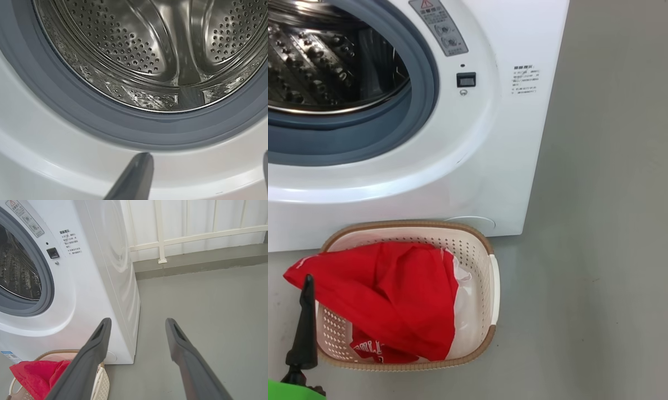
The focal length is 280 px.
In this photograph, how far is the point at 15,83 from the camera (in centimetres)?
34.8

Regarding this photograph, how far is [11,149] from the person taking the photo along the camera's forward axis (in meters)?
0.384

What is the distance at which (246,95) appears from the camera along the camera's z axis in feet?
1.082

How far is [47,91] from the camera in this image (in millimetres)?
359

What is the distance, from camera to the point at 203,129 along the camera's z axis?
0.344 meters

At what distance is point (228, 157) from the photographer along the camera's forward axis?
13.87 inches

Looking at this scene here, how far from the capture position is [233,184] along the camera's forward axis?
36.2cm

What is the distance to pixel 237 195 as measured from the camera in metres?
0.360

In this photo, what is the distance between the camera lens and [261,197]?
0.350 meters
